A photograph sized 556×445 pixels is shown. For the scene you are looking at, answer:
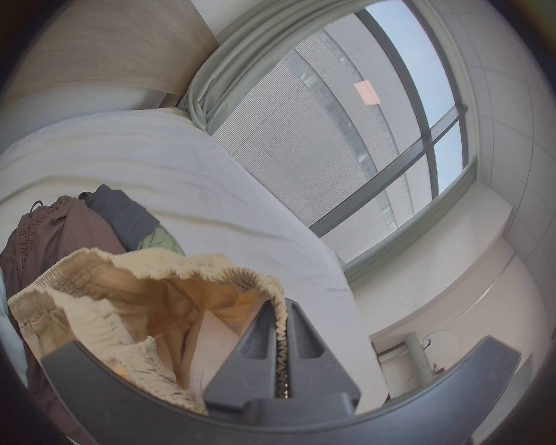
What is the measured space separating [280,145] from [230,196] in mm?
712

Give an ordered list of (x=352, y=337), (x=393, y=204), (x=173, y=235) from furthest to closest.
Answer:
1. (x=393, y=204)
2. (x=352, y=337)
3. (x=173, y=235)

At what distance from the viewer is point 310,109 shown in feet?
3.063

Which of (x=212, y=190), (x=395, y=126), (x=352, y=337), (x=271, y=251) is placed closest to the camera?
(x=212, y=190)

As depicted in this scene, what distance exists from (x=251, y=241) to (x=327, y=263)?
854 millimetres

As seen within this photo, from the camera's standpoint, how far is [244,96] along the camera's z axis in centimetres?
77.2

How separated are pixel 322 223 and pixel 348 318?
934mm

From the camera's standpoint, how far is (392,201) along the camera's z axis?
138.1 centimetres

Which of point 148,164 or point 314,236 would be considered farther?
point 314,236

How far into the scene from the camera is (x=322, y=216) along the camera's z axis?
60.49 inches

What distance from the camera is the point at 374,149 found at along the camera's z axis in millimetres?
1155

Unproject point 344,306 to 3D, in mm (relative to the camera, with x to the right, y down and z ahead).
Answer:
(453, 568, 885)

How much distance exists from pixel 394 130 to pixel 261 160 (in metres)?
1.283

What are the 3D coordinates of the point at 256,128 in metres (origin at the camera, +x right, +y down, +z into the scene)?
(-0.161, -0.695, 0.993)

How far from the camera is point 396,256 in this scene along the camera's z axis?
1.708 meters

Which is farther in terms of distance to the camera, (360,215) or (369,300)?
(369,300)

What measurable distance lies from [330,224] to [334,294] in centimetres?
74.6

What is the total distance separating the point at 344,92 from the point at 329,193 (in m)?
0.881

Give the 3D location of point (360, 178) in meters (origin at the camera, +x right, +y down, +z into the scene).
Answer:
(0.798, -0.431, 1.309)

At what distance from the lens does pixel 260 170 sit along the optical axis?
1.181 metres

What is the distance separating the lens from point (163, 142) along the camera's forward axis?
0.436m

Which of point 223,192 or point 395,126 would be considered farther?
point 395,126

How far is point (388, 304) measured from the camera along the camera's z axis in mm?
1479
